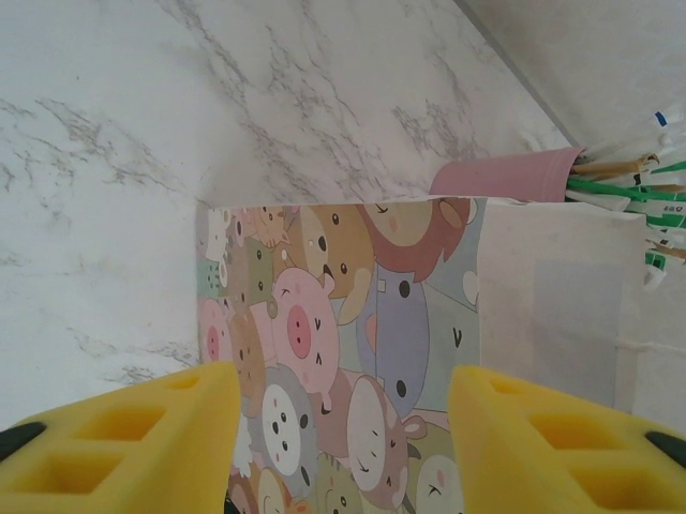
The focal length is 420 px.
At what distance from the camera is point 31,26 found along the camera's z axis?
0.860ft

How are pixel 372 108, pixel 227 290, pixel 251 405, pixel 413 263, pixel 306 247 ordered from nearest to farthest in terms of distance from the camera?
pixel 413 263 < pixel 306 247 < pixel 251 405 < pixel 227 290 < pixel 372 108

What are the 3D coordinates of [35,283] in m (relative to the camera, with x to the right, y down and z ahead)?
(-0.201, 0.018, 0.272)

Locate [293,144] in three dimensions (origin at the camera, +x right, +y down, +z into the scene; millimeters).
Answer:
(-43, -101, 377)

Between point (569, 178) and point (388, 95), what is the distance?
19.6 centimetres

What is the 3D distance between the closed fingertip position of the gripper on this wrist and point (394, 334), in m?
0.063

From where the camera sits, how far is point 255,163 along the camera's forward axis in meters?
0.358

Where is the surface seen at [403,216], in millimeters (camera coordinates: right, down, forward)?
(22, -14, 150)

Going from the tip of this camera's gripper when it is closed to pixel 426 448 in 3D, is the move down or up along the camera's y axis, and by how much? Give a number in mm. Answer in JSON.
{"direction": "down", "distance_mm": 37}

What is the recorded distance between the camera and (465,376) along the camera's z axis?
0.275 ft

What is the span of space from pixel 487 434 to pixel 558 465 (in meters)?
0.017

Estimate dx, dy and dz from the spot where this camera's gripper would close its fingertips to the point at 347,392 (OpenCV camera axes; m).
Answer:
(0.002, 0.030, 0.087)

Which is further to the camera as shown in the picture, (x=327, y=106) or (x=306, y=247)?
(x=327, y=106)

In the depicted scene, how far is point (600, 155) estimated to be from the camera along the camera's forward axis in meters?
0.354

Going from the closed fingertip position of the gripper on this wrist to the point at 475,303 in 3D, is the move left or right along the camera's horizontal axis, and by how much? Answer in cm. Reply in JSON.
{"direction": "right", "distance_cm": 3.9}

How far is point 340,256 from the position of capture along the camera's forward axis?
0.600ft

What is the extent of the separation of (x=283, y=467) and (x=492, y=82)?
518mm

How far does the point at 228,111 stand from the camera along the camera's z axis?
1.117 ft

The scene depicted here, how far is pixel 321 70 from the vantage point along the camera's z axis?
389 millimetres

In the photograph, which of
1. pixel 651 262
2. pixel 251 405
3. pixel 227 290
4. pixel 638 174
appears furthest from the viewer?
pixel 651 262

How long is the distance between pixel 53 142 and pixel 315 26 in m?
0.242

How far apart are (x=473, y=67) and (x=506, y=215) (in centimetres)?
47.1

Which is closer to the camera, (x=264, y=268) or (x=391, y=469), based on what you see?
(x=391, y=469)

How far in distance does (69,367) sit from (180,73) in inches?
9.00

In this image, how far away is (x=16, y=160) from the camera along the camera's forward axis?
0.262 metres

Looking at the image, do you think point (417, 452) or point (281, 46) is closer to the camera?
point (417, 452)

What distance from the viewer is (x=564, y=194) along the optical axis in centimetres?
36.4
